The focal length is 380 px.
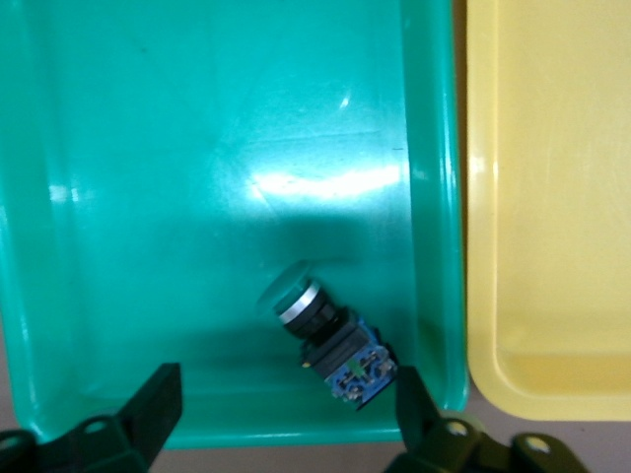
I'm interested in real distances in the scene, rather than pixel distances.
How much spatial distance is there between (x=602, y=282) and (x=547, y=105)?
0.340 feet

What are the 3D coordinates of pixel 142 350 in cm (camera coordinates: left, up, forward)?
(10.7, -6.9, 23.2)

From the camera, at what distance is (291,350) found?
227 mm

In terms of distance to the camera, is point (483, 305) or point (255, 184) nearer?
point (483, 305)

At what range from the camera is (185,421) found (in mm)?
216

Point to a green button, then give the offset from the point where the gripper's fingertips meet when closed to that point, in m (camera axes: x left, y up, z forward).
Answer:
[330, 345], offset (-0.017, 0.005, 0.032)

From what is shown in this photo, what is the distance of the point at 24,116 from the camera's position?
0.214 meters

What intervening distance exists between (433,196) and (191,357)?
0.554ft

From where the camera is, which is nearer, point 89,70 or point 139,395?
point 139,395

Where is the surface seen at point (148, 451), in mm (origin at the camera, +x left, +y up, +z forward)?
(54, -68, 120)

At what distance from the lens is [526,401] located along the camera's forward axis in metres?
0.196

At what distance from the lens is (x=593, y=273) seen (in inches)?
8.38

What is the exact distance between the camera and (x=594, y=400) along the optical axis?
7.64 inches

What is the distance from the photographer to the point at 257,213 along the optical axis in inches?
8.69

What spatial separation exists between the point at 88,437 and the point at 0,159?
0.178m

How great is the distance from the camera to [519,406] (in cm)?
19.6

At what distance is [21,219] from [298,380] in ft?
0.599

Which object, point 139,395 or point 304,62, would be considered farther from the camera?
point 304,62
